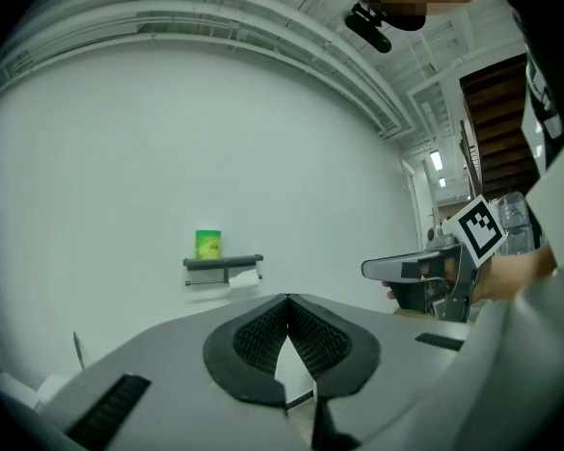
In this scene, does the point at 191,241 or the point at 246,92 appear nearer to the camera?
the point at 191,241

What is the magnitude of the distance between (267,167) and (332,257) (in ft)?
2.199

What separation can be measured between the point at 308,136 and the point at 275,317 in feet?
3.731

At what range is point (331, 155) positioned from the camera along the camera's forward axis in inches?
40.90

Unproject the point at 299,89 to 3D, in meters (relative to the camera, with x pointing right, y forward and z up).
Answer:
(0.149, 1.015, 1.234)

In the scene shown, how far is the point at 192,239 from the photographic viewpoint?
0.540m

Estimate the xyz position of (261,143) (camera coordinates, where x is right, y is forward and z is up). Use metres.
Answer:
(-0.117, 0.753, 0.467)

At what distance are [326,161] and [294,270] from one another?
80.0 centimetres

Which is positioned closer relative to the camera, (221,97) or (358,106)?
(221,97)

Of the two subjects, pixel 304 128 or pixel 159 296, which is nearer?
pixel 159 296

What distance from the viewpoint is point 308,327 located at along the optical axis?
77mm

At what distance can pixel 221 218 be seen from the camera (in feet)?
1.991

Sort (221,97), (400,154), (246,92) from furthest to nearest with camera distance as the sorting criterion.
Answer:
(400,154) > (246,92) > (221,97)

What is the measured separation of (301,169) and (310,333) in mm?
897

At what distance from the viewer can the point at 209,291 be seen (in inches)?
21.46

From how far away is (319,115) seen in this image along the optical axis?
1.076 m

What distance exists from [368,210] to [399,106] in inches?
60.20

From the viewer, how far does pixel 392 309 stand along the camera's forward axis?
1284 mm

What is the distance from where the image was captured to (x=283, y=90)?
917mm

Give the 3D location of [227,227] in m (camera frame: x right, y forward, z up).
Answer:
(-0.240, 0.614, -0.011)

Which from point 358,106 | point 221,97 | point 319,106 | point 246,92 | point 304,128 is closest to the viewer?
point 221,97

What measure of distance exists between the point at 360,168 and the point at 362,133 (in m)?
0.649

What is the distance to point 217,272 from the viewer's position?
57.1 cm
